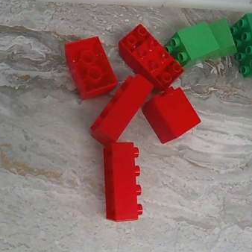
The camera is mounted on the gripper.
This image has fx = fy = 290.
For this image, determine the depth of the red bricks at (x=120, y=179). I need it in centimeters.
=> Approx. 24 centimeters.
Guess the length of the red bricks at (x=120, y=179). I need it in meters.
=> Approx. 0.06 meters.
